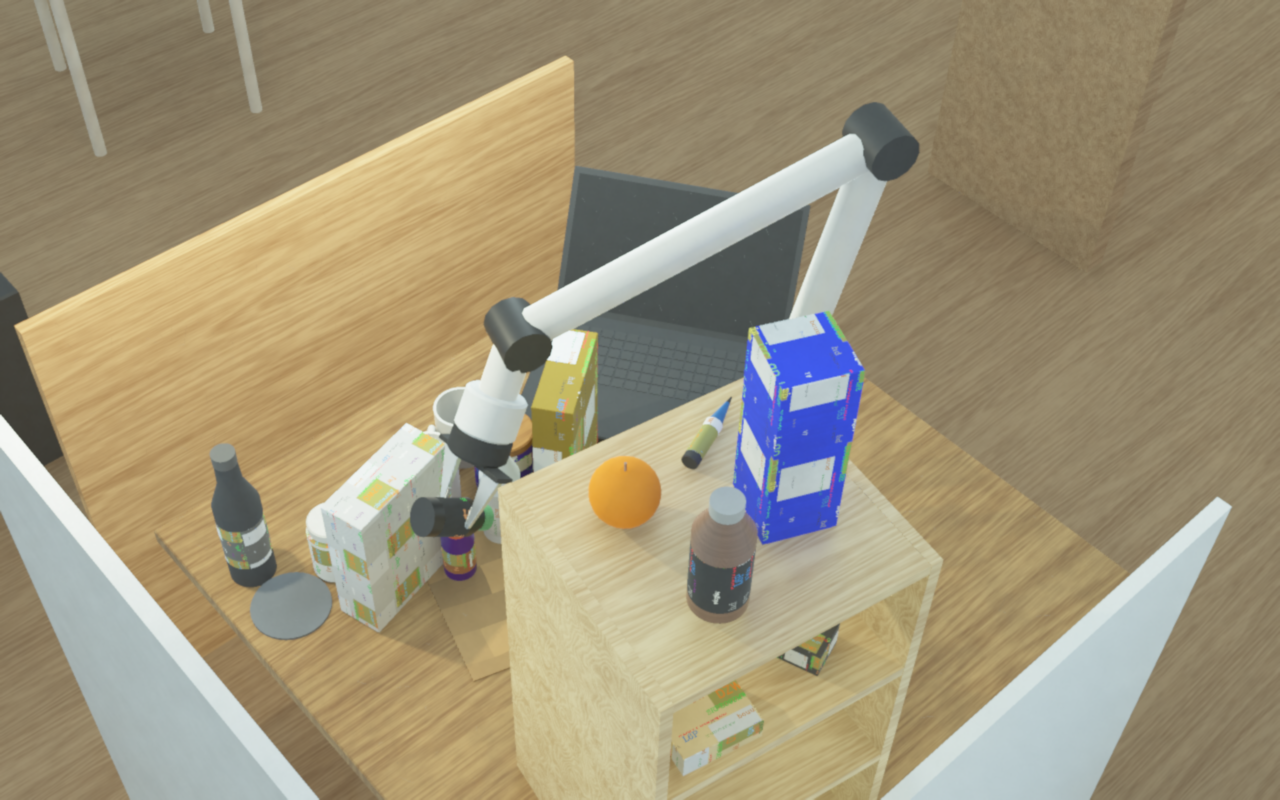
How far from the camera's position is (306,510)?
6.797 ft

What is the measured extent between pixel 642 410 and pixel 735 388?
0.66 m

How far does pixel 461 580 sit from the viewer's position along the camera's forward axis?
1994mm

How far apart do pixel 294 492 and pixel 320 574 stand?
15.9 centimetres

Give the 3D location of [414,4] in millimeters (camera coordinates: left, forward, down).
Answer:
(598, 4080, -1049)

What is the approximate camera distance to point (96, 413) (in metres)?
2.19

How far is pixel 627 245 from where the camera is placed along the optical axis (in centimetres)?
229.2

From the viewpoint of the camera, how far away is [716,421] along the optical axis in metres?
1.48

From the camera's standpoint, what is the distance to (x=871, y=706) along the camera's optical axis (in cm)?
161.2

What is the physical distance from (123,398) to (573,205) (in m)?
0.71

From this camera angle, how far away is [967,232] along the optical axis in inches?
137.98

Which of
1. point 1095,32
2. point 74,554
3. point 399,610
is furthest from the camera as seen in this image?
point 1095,32

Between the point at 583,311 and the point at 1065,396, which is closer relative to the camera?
the point at 583,311

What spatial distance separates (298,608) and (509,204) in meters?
0.87

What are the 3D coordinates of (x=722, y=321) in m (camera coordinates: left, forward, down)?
(-0.123, 2.289, -0.117)

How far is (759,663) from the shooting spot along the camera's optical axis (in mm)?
1327

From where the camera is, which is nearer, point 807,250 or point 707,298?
point 707,298
